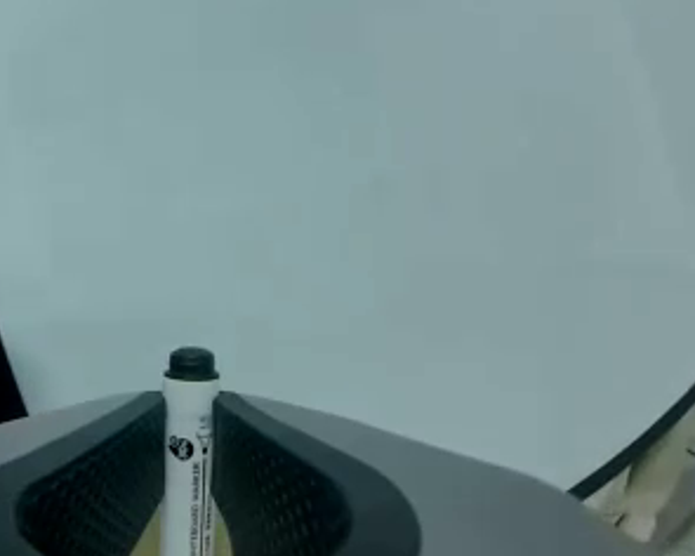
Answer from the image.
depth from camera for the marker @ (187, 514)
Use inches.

3.7in

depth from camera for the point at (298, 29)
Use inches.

5.5in

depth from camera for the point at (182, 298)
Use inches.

5.5in

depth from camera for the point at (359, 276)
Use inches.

6.4in

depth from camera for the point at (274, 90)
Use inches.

5.5in

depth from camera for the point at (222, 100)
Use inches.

5.3in

